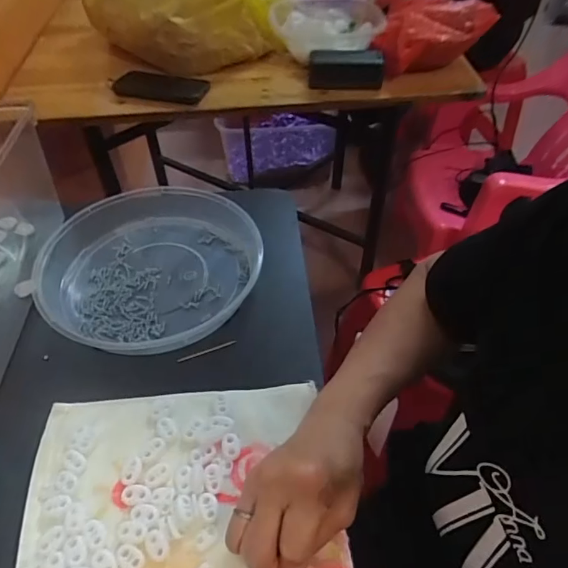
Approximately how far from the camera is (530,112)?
140.9cm

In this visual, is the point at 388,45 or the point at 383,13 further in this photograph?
the point at 383,13

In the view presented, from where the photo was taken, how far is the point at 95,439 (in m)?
0.393

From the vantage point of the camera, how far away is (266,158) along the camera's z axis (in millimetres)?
1925

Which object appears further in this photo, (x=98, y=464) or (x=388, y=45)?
(x=388, y=45)

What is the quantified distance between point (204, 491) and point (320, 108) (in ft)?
2.286

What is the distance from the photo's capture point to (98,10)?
0.878 metres

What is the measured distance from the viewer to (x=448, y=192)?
56.77 inches

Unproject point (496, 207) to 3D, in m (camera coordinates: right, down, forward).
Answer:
(0.495, -0.178, 1.095)

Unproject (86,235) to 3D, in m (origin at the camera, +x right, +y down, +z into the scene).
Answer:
(-0.235, -0.057, 0.553)

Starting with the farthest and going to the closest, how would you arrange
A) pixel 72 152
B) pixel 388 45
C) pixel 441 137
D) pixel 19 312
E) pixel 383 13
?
pixel 441 137
pixel 72 152
pixel 383 13
pixel 388 45
pixel 19 312

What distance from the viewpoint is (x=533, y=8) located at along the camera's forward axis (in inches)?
56.93

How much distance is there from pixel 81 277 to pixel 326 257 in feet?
4.004

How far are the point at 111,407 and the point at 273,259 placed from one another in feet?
0.888

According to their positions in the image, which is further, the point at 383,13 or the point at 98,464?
the point at 383,13

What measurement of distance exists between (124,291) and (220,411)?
7.34 inches

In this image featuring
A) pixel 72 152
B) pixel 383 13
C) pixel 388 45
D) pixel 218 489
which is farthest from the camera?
pixel 72 152

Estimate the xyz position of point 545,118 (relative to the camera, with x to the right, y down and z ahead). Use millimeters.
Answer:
(758, -481, 1366)

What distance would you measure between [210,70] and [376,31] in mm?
316

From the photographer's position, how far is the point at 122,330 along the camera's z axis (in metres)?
0.472

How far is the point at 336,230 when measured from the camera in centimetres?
149.1

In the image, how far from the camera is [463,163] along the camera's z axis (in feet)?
4.745

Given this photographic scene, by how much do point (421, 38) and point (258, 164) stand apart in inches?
46.41
